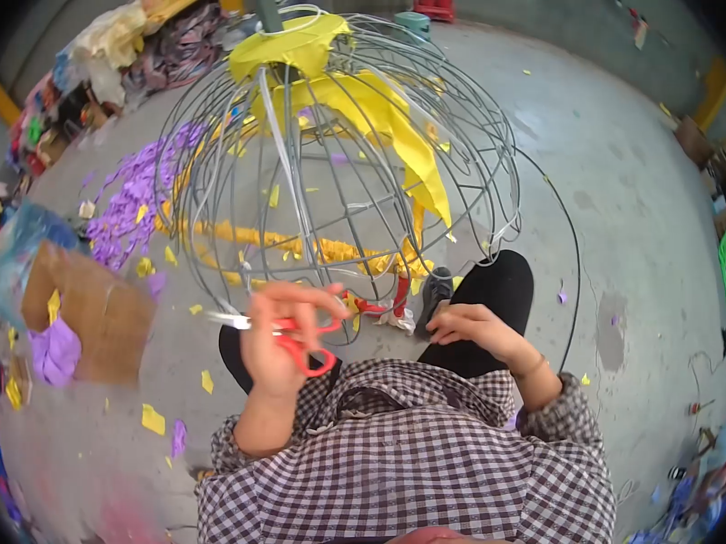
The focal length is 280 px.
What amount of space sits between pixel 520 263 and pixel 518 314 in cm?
10.5

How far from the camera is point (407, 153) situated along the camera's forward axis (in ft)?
1.395

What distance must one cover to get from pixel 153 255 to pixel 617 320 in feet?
7.746

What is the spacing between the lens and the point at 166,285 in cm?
111.1

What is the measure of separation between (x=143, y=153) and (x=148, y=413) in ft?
5.940

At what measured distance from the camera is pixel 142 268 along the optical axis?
1141mm

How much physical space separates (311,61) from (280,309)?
334 mm

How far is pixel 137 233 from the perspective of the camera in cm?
122.2

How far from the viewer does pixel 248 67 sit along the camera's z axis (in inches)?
11.80

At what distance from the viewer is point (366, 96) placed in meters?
0.405

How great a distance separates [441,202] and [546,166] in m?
1.196

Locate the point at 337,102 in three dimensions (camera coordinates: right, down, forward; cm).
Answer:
(-3.8, -27.0, 38.6)

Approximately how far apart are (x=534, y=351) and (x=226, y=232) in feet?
2.098

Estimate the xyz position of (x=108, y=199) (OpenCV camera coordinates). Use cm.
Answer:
(-188.6, -57.0, 137.4)

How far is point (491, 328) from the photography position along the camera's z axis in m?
0.361

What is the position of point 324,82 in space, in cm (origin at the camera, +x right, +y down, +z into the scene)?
(-6.0, -30.4, 37.0)

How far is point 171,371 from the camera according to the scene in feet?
3.100

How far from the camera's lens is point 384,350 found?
3.118 ft
